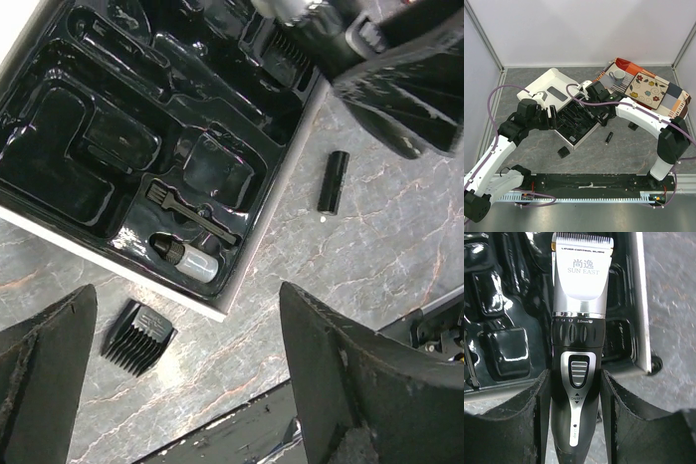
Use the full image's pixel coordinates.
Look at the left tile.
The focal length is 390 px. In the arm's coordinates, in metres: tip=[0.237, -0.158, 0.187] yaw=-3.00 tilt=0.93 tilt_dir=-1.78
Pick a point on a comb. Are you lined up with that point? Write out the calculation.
Comb: pixel (139, 336)
Where the gripper would land if lowered vertically: (113, 265)
Error right in the image ≈ 0.032 m
Error up in the image ≈ -0.064 m
Image right, in the arm's axes = (cos(yaw), sin(yaw)) = (cos(-3.00), sin(-3.00)) = (-0.990, -0.141)
Image up, in the arm's axes = (-sin(yaw), cos(yaw)) = (0.141, -0.990)
Move = error right × image right + error up × image up = 0.032 × (-0.990, -0.141) + (-0.064) × (0.141, -0.990) = (-0.041, 0.059) m
Goal = tip + move = (0.237, -0.158) + (-0.041, 0.059) = (0.196, -0.099) m
Distance to move = √((-0.041)² + 0.059²) = 0.072 m
Lined up (within 0.02 m)? 0.072 ≥ 0.02, so no
